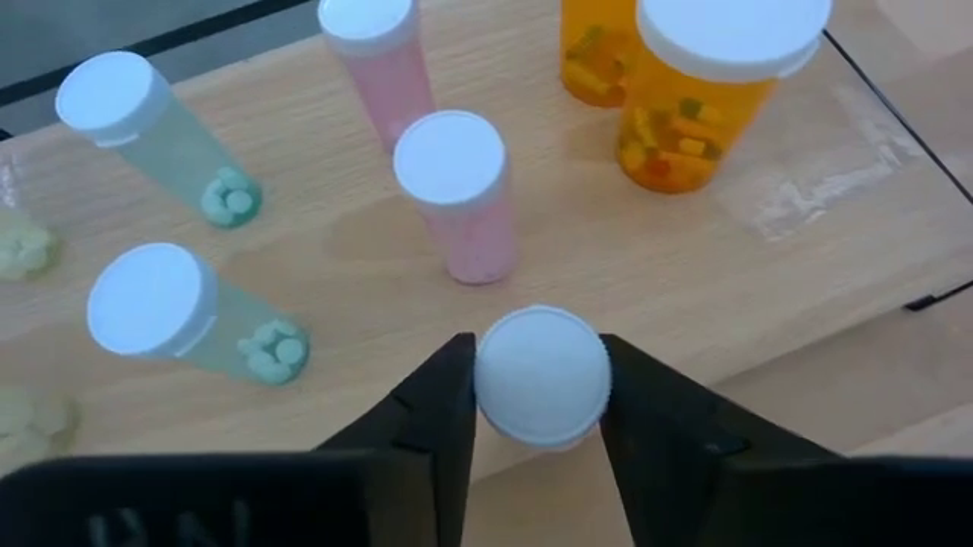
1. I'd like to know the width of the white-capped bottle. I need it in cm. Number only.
2.7
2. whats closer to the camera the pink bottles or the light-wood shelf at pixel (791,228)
pink bottles
